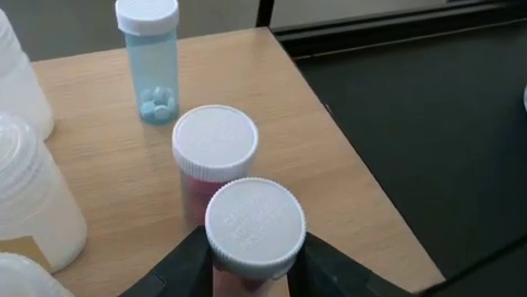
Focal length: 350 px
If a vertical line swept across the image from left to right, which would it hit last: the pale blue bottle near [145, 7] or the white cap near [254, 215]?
the white cap
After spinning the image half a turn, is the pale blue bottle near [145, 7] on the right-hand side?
yes
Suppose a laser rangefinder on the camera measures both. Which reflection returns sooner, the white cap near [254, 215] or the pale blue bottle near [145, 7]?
the white cap
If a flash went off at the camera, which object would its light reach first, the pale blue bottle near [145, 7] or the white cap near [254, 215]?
the white cap
